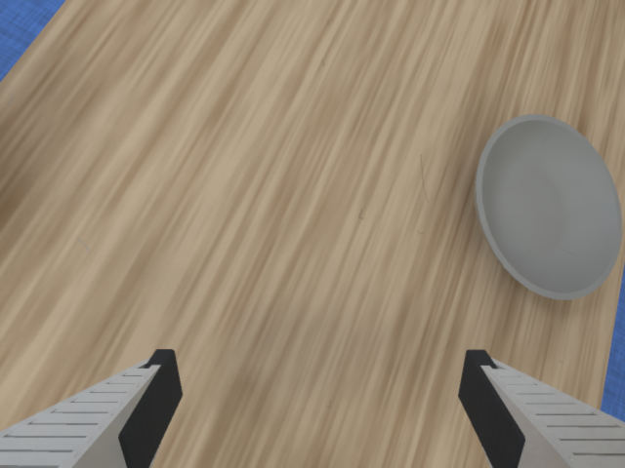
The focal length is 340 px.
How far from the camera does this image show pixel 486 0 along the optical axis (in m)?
0.19

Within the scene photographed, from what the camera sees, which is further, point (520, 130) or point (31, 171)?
point (520, 130)

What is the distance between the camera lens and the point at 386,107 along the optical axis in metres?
0.16

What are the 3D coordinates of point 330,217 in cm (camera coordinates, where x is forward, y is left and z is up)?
(14.0, -0.7, 0.7)

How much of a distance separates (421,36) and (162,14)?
0.391 ft

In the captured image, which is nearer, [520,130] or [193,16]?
[193,16]

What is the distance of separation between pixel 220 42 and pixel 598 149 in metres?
0.21

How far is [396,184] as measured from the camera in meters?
0.15

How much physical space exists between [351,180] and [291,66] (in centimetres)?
5.5

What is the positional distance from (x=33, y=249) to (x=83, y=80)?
62 millimetres

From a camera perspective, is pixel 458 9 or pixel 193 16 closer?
pixel 193 16

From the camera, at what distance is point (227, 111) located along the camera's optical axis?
0.441 ft

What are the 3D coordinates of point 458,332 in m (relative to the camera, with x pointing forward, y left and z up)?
(0.150, -0.065, -0.044)

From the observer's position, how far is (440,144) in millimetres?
162

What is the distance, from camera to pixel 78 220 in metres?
0.11

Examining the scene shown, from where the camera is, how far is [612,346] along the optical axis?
0.17m

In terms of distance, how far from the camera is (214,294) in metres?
0.12
